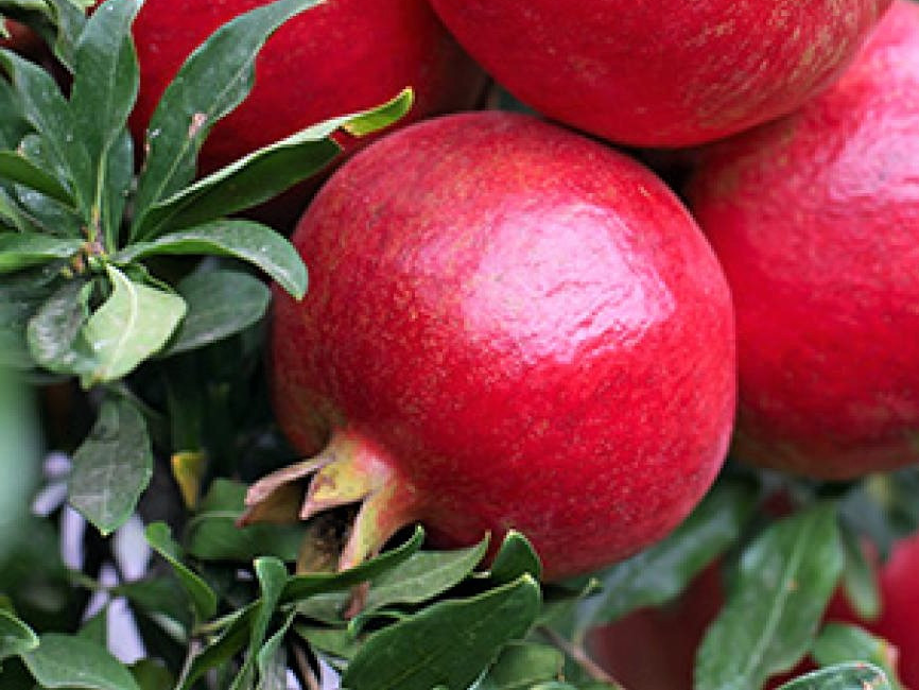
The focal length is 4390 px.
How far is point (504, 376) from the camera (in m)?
0.690
